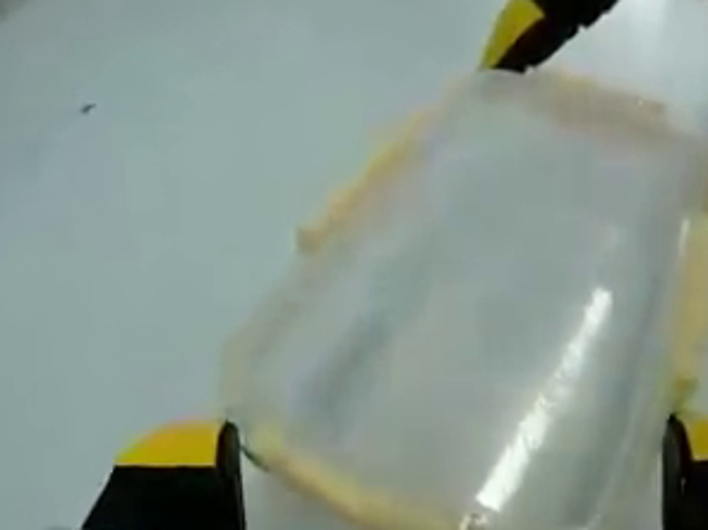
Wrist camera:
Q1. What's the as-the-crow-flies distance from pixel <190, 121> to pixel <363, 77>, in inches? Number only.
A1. 5

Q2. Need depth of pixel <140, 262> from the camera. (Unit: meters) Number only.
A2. 0.25

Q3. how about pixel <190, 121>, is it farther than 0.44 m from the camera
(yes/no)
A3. no

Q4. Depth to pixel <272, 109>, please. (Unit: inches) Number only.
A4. 13

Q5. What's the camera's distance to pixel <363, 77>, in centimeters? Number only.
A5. 34

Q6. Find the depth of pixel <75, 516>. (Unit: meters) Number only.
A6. 0.17

